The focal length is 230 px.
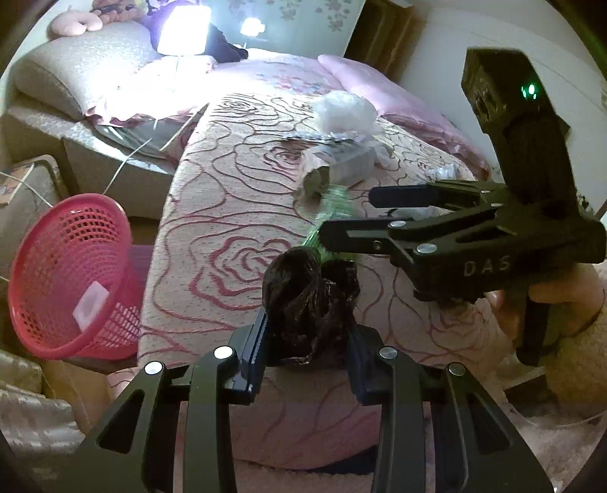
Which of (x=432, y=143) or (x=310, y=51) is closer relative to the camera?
(x=432, y=143)

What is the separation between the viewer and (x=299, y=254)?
93 mm

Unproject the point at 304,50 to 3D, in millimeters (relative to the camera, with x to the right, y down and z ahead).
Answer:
(15, -2850, 2401)

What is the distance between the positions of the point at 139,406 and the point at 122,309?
0.19 metres

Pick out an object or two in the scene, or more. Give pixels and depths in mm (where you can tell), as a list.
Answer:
- green wrapper (332,205): 162 mm
- pink mesh basket (68,273)
- crumpled black plastic bag (303,288): 92 mm
- rose-patterned bedspread (227,212): 166 mm

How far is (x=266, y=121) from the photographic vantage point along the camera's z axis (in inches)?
10.57

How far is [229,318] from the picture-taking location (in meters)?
0.12

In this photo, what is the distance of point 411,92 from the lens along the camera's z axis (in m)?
2.56

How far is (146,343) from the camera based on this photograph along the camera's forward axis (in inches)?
3.94

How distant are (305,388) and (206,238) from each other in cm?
11.2

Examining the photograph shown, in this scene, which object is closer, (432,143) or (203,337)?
(203,337)

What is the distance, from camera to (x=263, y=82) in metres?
0.83

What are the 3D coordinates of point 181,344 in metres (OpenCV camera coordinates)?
(-0.065, 0.049, 0.107)

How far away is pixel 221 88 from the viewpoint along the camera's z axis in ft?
2.29

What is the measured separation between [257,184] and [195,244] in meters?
0.08

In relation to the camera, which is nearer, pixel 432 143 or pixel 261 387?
pixel 261 387

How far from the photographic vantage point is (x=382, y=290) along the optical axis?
0.17m

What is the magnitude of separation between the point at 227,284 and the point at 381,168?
0.798ft
